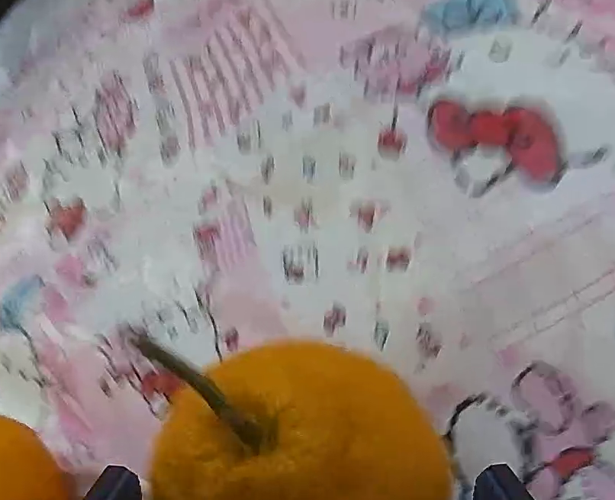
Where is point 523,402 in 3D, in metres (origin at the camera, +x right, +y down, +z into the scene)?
(0.069, 0.046, 0.132)

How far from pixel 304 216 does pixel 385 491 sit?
0.130 metres

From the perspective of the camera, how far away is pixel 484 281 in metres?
0.152

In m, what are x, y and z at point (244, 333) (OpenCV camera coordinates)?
(-0.026, 0.034, 0.191)

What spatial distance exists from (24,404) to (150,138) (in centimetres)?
18.1

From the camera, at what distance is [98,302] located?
23.8cm

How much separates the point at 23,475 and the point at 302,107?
0.204 m

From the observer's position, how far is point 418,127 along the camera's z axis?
0.186 meters

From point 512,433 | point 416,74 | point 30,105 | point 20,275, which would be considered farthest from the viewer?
point 30,105

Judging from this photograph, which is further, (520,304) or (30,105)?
(30,105)

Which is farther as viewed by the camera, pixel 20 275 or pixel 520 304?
pixel 20 275

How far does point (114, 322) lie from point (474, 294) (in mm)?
172

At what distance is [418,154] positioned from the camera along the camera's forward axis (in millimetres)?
181

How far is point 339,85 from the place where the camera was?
0.718 feet

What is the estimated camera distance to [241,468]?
91mm

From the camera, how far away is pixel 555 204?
0.148 metres

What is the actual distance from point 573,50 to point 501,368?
0.469 ft

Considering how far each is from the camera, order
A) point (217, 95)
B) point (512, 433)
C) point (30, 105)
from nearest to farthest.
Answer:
point (512, 433) → point (217, 95) → point (30, 105)

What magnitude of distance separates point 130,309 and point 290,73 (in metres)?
0.148

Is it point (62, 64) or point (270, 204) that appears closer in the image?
point (270, 204)

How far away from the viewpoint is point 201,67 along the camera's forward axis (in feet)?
0.946

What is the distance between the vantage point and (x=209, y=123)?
0.261 meters

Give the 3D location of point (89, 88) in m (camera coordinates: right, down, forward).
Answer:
(-0.178, -0.143, 0.348)
